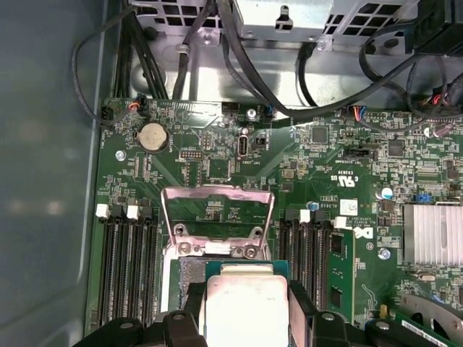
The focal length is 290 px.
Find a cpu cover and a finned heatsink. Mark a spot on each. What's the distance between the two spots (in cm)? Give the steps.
Cpu cover: at (218, 192), depth ≈ 20.3 cm
Finned heatsink: at (434, 234), depth ≈ 19.8 cm
Gap across the image ≈ 15.4 cm
Depth gap = 20.3 - 19.8 = 0.5 cm
Straight-line distance = √(gap across the image² + depth gap²) = √(15.4² + 0.5²) = 15.4 cm
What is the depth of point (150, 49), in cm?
22.6
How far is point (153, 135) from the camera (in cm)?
20.6
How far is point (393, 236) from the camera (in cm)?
20.8
